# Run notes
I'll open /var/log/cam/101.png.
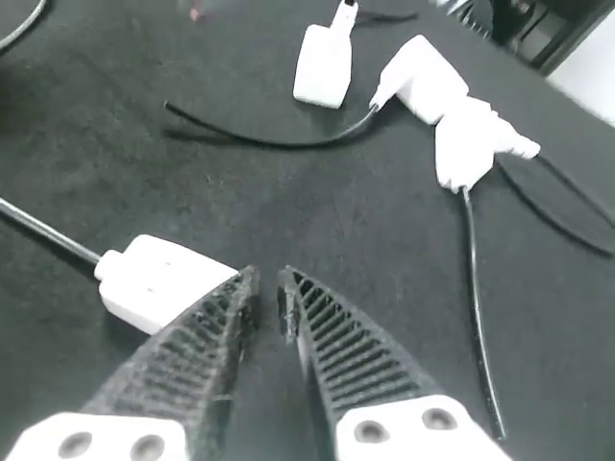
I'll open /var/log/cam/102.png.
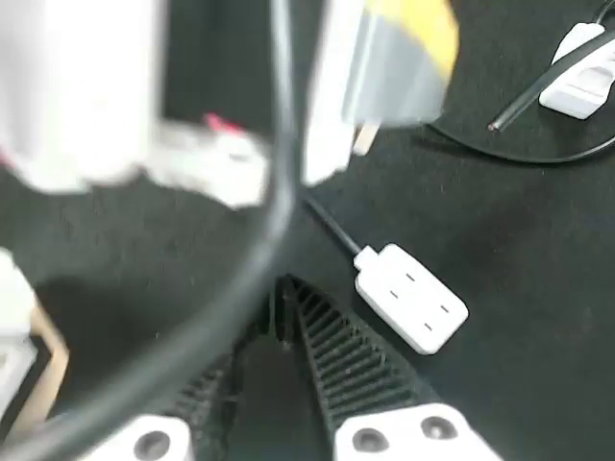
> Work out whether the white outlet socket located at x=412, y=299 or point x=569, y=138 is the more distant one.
point x=569, y=138
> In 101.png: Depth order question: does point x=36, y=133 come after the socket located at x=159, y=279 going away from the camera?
Yes.
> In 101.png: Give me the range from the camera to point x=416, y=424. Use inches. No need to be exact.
3
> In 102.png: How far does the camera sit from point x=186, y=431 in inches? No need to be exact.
3
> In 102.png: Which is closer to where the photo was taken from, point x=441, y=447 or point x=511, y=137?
point x=441, y=447
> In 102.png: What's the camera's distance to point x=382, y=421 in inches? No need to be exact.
3
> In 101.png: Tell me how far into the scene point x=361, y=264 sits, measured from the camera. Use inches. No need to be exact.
8
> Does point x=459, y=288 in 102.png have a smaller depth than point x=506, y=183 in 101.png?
Yes.
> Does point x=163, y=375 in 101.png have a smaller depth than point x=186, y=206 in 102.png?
Yes.
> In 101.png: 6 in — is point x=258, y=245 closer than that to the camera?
No.
